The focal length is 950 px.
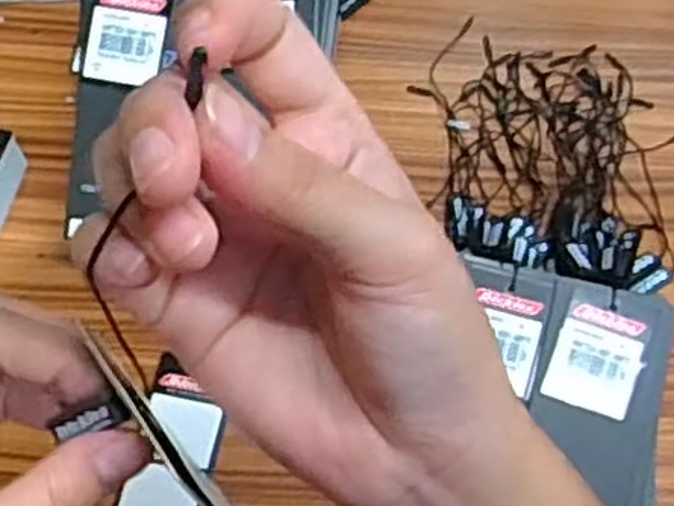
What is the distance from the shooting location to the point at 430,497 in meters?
0.226

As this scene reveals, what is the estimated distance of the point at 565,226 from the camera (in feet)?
1.592

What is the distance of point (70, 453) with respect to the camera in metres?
0.228

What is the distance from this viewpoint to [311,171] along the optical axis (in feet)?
0.627

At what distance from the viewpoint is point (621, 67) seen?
21.31 inches

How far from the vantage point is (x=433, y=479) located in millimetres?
223

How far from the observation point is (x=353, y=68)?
0.545 meters

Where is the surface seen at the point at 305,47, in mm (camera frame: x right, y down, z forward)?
(-7, -44, 217)

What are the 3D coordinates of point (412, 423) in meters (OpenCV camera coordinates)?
(0.017, 0.039, 0.211)

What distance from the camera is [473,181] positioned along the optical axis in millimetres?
503

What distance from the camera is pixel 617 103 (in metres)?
0.530
